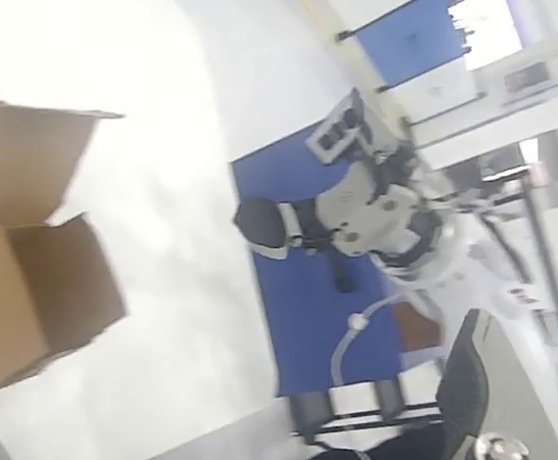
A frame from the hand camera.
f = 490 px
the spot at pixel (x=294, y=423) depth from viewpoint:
2.096 meters.
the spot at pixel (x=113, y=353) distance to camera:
0.416 meters.
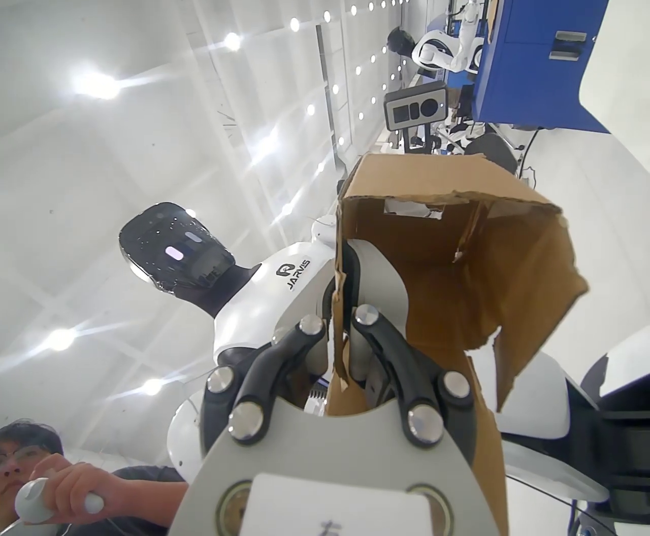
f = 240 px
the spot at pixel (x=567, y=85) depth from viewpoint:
0.932 meters.
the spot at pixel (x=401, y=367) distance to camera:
0.069 meters.
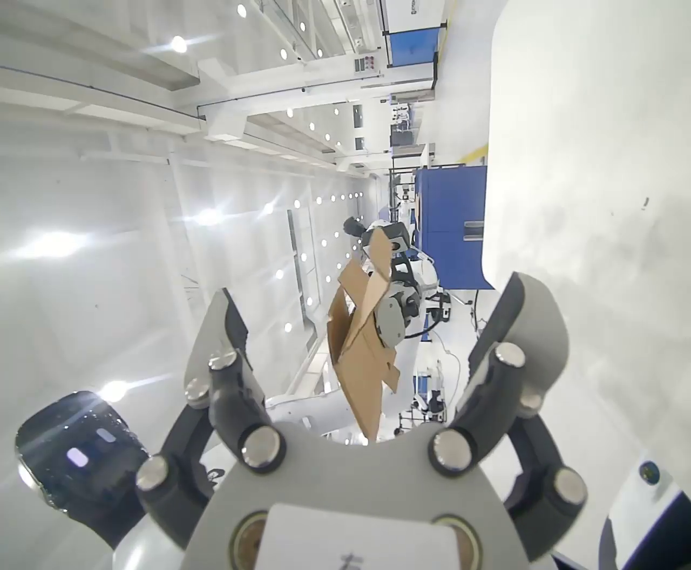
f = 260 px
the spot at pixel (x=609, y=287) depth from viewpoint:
0.271 meters.
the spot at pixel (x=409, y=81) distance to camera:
4.924 meters.
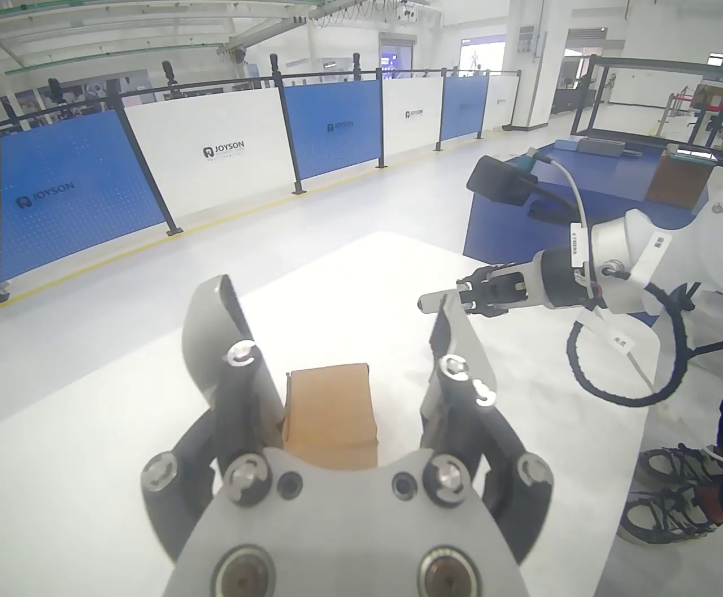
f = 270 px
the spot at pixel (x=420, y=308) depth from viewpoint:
0.295 meters.
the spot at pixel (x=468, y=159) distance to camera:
3.949 meters.
